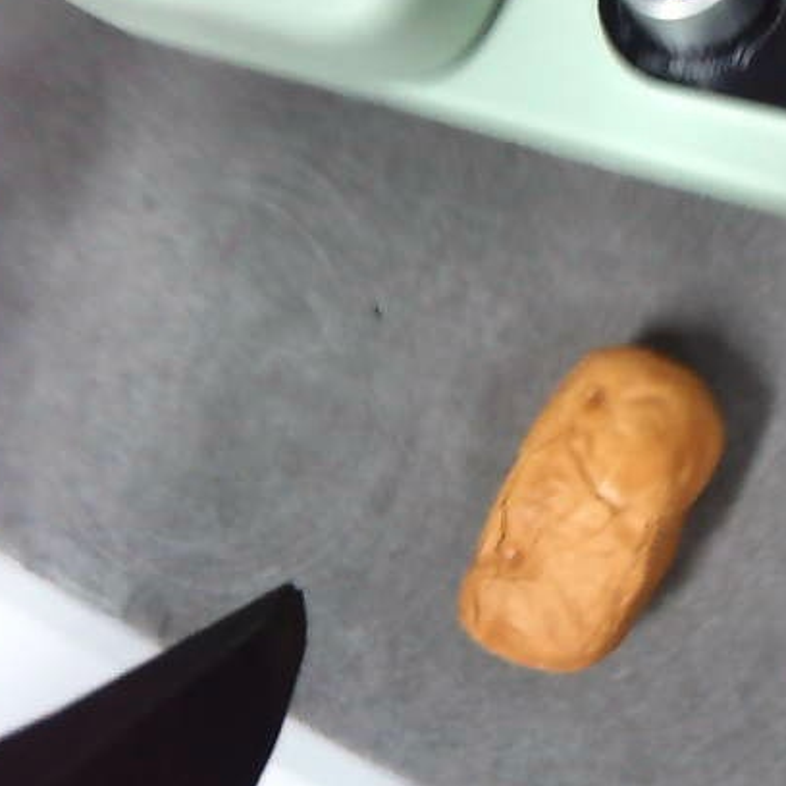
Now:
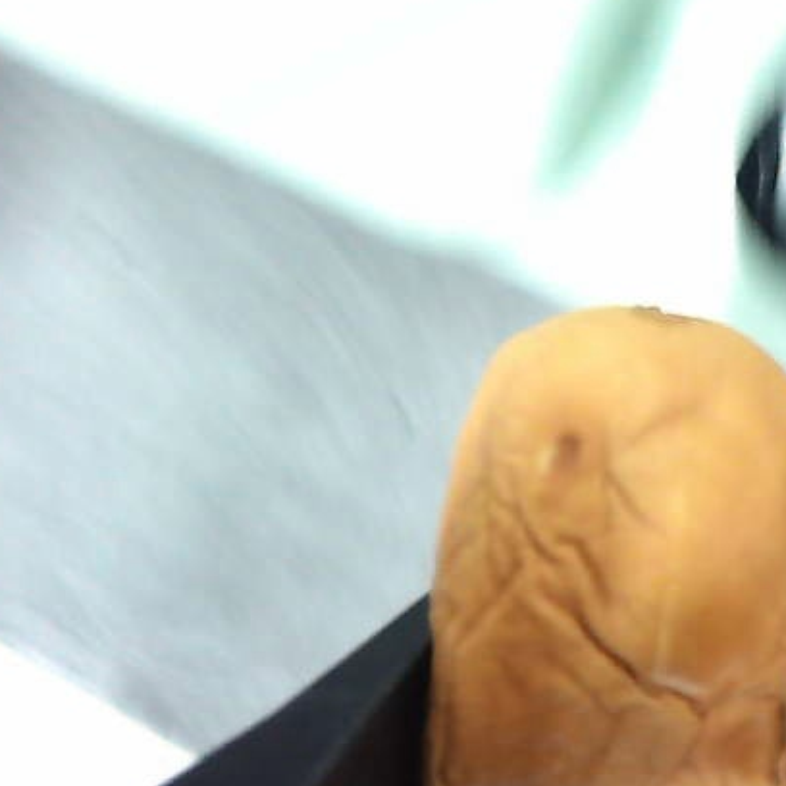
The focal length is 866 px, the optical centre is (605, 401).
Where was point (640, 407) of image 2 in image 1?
moved
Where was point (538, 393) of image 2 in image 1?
moved
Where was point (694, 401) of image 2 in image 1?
moved
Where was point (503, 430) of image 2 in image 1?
moved
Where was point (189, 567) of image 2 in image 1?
[196, 477]
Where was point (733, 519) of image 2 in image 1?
moved
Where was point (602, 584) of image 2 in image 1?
moved
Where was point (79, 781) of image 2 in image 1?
hidden
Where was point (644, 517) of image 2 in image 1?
moved
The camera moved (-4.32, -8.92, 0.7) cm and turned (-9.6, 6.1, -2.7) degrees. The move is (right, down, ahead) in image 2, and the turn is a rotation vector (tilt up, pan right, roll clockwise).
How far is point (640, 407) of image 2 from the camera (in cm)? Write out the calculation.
In image 1: it moved, so can't triangulate
Depth ≈ 9.5 cm
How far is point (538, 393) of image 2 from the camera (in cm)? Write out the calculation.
In image 1: it moved, so can't triangulate
Depth ≈ 9.8 cm
